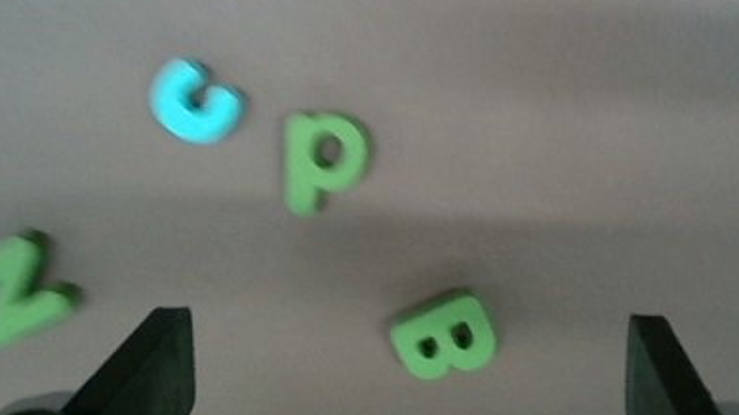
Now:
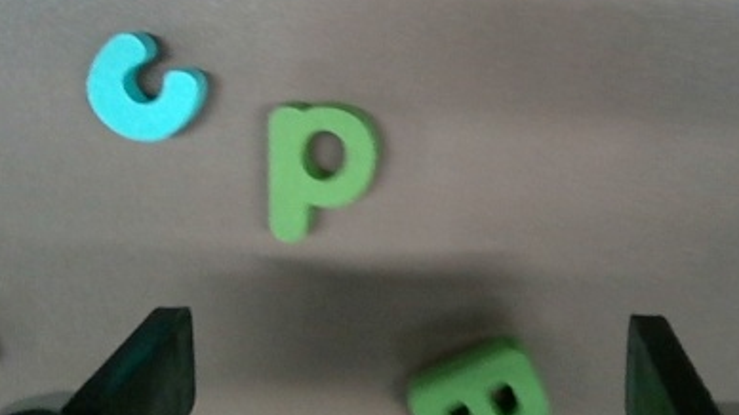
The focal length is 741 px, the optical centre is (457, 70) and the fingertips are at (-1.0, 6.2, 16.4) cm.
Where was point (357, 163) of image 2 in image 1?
[352, 157]
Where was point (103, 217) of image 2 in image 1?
[163, 198]
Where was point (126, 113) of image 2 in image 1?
[180, 118]
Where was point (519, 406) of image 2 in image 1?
[473, 339]
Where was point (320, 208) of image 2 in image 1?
[325, 190]
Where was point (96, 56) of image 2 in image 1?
[155, 75]
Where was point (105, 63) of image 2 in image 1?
[163, 81]
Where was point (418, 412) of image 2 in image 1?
[397, 343]
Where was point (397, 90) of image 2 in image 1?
[383, 101]
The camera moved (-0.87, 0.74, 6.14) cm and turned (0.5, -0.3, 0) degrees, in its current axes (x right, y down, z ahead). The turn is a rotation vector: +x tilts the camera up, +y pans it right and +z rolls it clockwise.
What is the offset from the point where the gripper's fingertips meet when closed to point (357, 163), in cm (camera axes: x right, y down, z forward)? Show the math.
Same point in image 1: (352, 157)
Lens distortion: small
With the camera's turn undone = (352, 157) rotated by (-0.5, 0.3, 0) degrees = (356, 163)
Shift in x = 356 - 357 = -1 px, too small to triangulate
Depth ~ 17.3 cm
Right of the camera = (x - centre x) * depth / focal length = (357 - 457) * 17.3 / 741 = -2.3 cm
Down from the camera = (y - centre y) * depth / focal length = (163 - 70) * 17.3 / 741 = 2.2 cm
Offset = (right, down, depth) - fingertips = (-2.3, 2.2, 17.3) - (-1.0, 6.2, 16.4) = (-1.3, -4.0, 0.9) cm
Would closing now pinch that exact spot? no
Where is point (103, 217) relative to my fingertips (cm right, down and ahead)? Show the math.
Same point in image 1: (163, 198)
Lens distortion: small
With the camera's turn undone = (163, 198) rotated by (-0.5, 0.3, 0) degrees = (167, 204)
Shift in x = 167 - 103 = 64 px
Pixels from centre = 167 - 457 = -290 px
Depth = (focal length * move right - pixels from centre * move ahead) / shift = (741 * (-0.87) - (-290) * 6.14) / 64 = (-644.67 - (-1780.6)) / 64 = 1135.93 / 64 = 17.7 cm
Right of the camera = (x - centre x) * depth / focal length = (103 - 457) * 17.7 / 741 = -8.5 cm
Down from the camera = (y - centre y) * depth / focal length = (217 - 70) * 17.7 / 741 = 3.5 cm
Offset = (right, down, depth) - fingertips = (-8.5, 3.5, 17.7) - (-1.0, 6.2, 16.4) = (-7.5, -2.7, 1.3) cm
Would closing now pinch that exact spot? no
